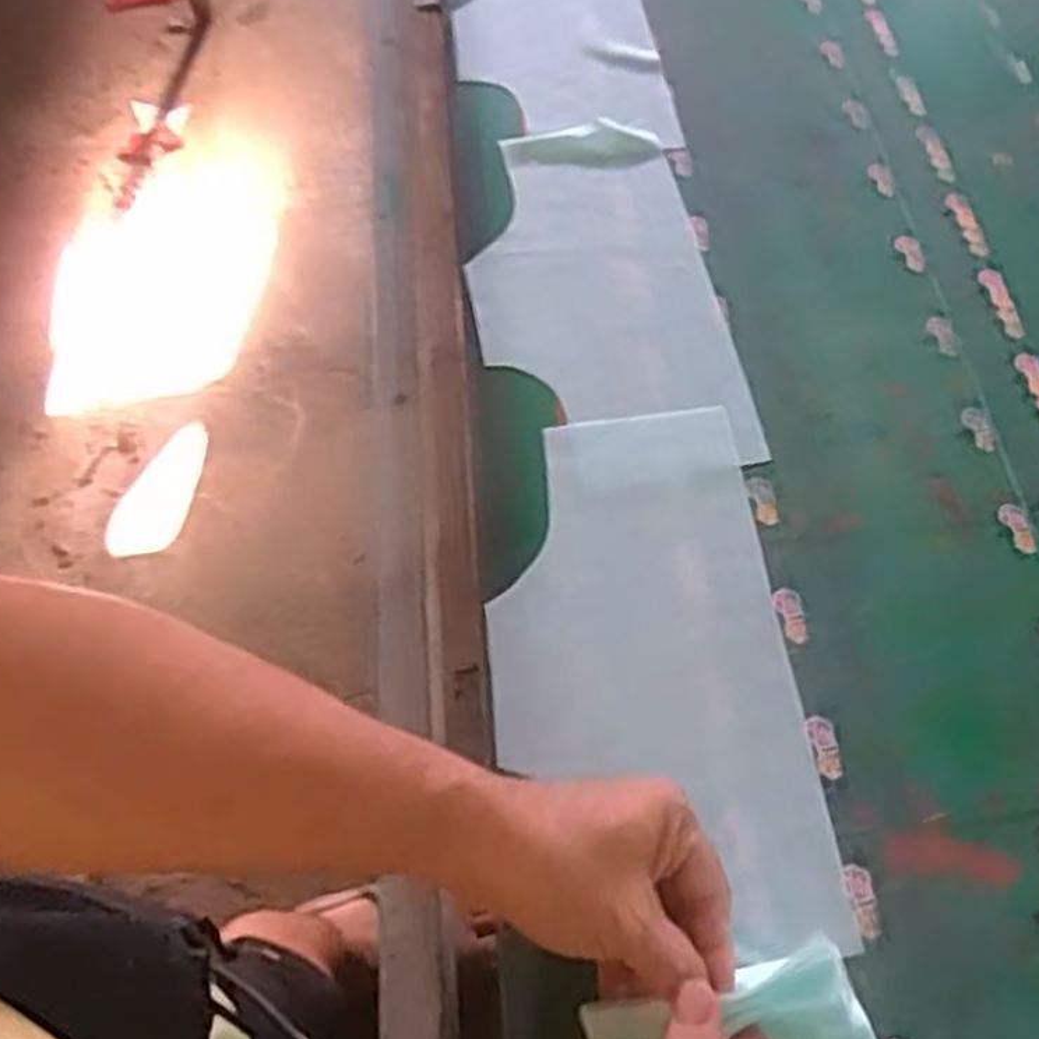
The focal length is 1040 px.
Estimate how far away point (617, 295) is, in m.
0.731
